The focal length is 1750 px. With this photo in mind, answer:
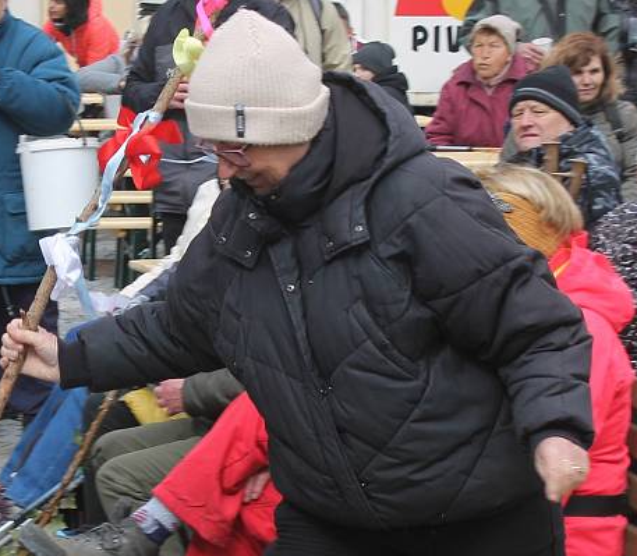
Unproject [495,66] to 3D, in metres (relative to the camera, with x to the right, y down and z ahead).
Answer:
(0.85, -1.02, 8.51)

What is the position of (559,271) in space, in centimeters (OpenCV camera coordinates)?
(62, -2, 449)

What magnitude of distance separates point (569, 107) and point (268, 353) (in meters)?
3.20

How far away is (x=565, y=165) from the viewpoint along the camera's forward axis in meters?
6.22

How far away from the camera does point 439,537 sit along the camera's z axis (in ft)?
11.1

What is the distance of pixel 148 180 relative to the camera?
17.9 feet

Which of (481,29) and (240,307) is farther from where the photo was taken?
(481,29)

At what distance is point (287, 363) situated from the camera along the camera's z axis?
3.34m

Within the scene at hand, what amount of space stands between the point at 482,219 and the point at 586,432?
1.46 ft

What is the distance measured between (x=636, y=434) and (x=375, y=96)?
1470 mm

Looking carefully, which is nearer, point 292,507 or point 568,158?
point 292,507

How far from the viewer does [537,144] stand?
20.8ft

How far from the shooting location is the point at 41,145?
6.33 meters

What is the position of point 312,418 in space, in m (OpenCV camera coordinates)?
(-0.01, 0.27, 3.31)

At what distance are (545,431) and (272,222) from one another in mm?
658

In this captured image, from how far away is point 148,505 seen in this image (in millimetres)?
4815

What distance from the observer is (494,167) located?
4.57m

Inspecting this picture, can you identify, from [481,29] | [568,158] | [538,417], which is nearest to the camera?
[538,417]

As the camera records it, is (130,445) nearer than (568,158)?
Yes

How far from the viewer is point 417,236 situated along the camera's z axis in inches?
129

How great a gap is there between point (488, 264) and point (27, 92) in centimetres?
361

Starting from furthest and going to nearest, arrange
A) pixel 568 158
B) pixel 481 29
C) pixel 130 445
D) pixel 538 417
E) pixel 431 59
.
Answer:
1. pixel 431 59
2. pixel 481 29
3. pixel 568 158
4. pixel 130 445
5. pixel 538 417

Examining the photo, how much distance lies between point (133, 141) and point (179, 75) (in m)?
0.42
